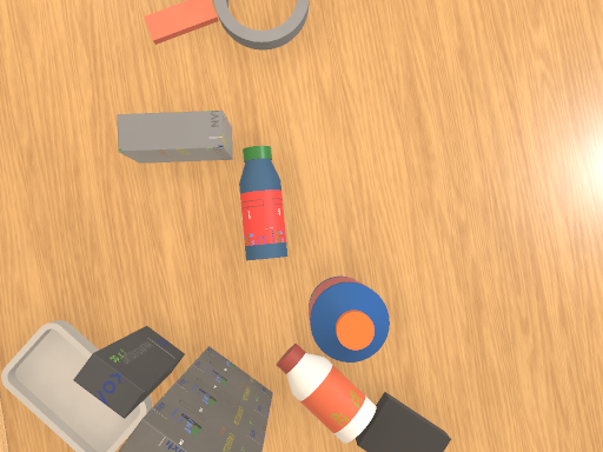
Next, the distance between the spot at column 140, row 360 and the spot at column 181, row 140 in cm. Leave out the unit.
21
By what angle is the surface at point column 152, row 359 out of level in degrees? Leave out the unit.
90
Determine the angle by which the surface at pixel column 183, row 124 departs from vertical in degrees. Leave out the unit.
90
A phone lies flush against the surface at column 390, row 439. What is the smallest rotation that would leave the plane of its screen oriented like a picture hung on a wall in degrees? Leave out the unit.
90
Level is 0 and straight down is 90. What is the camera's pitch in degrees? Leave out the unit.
88
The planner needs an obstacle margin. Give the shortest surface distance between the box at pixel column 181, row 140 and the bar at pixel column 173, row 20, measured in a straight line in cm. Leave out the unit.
9
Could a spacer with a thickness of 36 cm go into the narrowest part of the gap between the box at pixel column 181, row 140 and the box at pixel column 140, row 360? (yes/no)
no
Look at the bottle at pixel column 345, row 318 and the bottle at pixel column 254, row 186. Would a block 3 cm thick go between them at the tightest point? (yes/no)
yes
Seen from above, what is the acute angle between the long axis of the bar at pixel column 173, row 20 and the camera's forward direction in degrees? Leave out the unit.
64
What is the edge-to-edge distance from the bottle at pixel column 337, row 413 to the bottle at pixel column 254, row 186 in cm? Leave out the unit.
9
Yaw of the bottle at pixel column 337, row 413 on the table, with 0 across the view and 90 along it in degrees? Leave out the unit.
43
